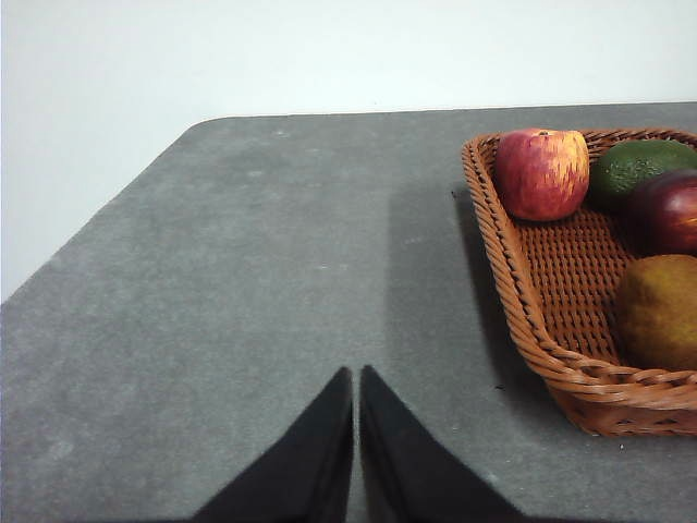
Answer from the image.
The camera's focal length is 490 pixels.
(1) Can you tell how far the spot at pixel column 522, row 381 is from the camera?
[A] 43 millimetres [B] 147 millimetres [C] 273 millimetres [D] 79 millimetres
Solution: [C]
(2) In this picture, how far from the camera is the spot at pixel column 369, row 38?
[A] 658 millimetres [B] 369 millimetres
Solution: [A]
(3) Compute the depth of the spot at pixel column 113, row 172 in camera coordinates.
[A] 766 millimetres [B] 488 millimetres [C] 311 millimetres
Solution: [A]
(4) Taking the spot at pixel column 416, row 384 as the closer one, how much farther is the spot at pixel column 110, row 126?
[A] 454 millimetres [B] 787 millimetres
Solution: [A]
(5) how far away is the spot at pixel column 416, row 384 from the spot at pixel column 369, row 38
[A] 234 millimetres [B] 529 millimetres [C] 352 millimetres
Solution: [B]
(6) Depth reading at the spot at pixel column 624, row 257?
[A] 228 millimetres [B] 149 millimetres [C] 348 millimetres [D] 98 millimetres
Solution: [C]
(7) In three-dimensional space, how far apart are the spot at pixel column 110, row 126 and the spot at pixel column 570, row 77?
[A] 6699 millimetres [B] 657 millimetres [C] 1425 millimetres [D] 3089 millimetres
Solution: [B]
